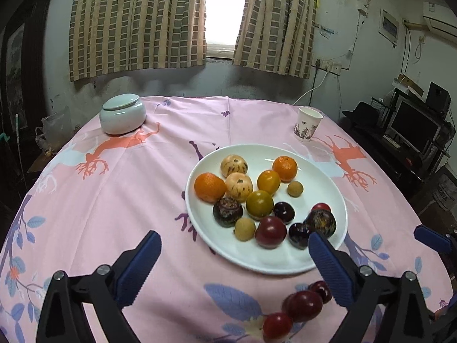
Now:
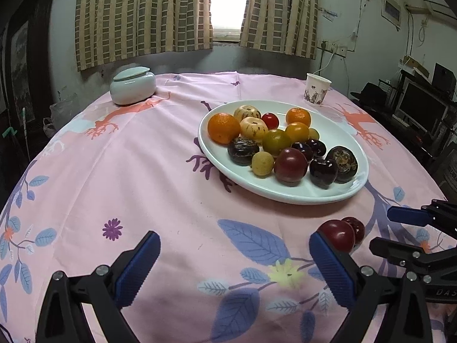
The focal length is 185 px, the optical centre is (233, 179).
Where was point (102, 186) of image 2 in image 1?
[98, 240]
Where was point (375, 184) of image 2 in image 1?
[354, 235]
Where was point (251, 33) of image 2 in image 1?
[245, 51]
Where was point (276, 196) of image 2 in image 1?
[254, 269]
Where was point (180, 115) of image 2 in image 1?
[168, 157]
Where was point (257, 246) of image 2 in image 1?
[236, 306]
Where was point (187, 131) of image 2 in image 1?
[175, 182]
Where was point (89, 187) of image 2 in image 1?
[86, 239]
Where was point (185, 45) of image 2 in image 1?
[178, 61]
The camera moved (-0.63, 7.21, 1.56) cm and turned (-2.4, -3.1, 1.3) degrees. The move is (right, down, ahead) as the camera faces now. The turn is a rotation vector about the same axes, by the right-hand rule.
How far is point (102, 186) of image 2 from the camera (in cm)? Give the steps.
Same point in image 1: (98, 240)
Lens distortion: too large to triangulate
Depth ~ 19.4 cm
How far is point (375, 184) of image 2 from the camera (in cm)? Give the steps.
Same point in image 1: (354, 235)
Lens distortion: too large to triangulate
Depth ~ 22.8 cm
